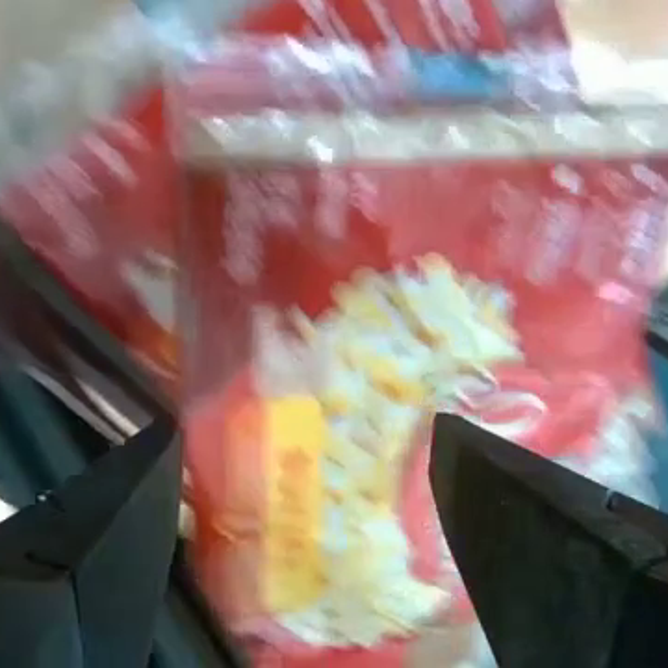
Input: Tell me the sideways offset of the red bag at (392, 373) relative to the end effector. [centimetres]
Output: Right 2.8cm
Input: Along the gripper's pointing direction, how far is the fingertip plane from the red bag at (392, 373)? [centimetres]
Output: 5.0cm
